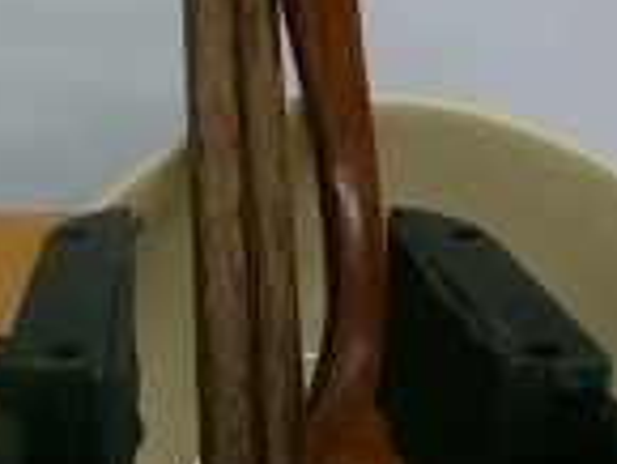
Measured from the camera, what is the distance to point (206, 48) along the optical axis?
0.128 metres

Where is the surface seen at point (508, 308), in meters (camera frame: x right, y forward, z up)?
(0.017, 0.084, -0.007)

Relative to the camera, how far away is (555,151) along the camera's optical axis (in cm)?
14.9

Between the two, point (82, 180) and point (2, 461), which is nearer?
point (2, 461)

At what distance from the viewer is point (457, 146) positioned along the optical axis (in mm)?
149

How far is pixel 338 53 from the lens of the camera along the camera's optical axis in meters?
0.135

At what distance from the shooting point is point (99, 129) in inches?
8.21

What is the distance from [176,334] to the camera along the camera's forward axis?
152mm

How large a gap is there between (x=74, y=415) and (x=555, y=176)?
101 mm

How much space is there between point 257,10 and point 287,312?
5.5 cm

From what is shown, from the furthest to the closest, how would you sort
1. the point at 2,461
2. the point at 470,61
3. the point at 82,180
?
1. the point at 470,61
2. the point at 82,180
3. the point at 2,461

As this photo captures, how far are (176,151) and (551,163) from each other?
6.0 cm

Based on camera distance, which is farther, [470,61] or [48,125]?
[470,61]

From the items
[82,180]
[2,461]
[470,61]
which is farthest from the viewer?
[470,61]

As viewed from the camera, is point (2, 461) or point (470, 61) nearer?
point (2, 461)

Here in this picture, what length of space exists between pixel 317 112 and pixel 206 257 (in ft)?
0.150

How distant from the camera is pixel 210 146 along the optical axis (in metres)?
0.113

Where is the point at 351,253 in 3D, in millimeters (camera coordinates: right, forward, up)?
(6, 137, -3)

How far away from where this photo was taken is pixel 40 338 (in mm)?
74

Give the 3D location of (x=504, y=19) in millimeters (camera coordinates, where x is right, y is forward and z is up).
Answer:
(52, 258, 58)

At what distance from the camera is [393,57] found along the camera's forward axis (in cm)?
24.1

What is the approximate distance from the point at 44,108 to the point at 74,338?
144mm

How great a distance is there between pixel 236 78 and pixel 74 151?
8.6cm
